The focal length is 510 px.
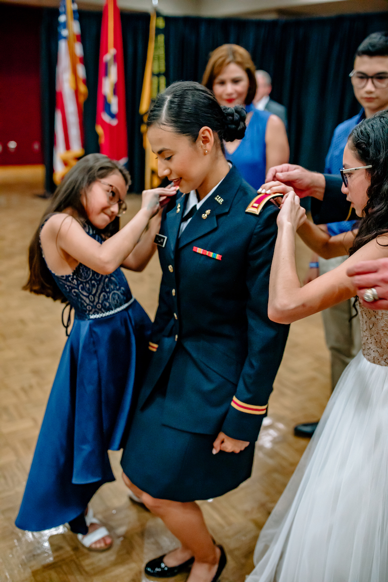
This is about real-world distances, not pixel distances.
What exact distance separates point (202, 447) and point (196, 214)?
697 mm

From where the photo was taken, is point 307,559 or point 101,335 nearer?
point 307,559

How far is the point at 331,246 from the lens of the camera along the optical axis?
1.67 meters

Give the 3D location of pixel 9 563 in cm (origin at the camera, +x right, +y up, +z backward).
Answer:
(-64, -95, -177)

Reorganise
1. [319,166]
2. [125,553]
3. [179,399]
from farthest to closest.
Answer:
[319,166], [125,553], [179,399]

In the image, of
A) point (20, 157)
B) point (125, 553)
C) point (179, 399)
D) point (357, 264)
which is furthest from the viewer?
point (20, 157)

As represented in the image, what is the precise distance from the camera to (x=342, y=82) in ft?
24.0

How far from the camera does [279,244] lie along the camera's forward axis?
4.17 ft

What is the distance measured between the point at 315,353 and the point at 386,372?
85.2 inches

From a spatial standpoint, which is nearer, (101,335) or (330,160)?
(101,335)

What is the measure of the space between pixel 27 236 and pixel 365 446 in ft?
17.8

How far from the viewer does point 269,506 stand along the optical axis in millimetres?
2107

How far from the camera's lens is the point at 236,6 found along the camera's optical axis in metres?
8.21

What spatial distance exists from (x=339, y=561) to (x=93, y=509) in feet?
3.66

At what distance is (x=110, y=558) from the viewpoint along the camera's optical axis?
1.82 meters

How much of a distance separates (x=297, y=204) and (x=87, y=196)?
714 mm

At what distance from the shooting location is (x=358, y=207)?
1.32 m

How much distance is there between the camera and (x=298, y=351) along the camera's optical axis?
11.5ft

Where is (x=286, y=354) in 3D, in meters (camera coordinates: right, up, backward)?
(0.64, -0.43, -3.48)

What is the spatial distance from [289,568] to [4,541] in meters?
1.07

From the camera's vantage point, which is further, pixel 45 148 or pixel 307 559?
pixel 45 148

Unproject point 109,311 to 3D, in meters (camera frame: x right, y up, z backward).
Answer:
(-0.29, -0.07, -1.75)

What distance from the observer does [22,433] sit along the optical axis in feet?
8.13
